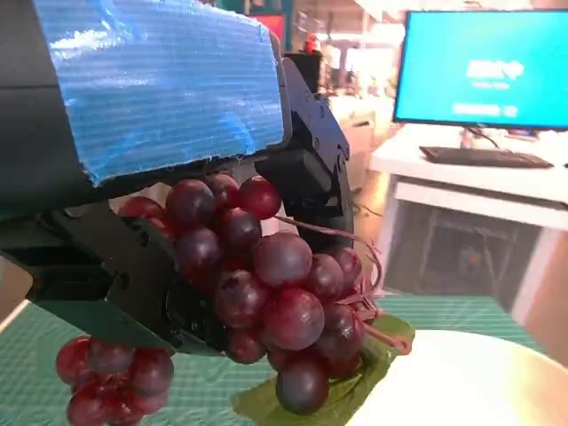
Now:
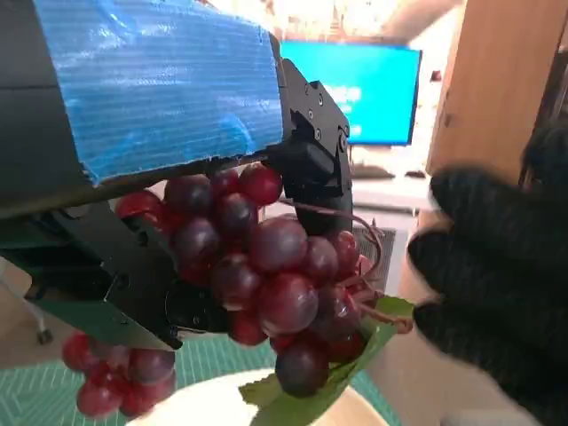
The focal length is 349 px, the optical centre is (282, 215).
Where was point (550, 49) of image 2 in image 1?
out of view
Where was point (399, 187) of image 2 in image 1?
[556, 179]
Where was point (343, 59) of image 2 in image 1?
[499, 29]
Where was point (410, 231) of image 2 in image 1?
[566, 230]
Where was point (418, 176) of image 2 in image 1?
out of view
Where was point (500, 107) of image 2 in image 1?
out of view
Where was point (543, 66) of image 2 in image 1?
out of view
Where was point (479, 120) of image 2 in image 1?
out of view
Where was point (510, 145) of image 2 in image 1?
out of view
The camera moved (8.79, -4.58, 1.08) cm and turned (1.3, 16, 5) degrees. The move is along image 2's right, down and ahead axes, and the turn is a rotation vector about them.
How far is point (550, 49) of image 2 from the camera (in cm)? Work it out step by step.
In image 1: out of view, so can't triangulate
Depth ≈ 240.2 cm
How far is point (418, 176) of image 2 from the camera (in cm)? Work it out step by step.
In image 1: out of view, so can't triangulate
Depth ≈ 140.3 cm
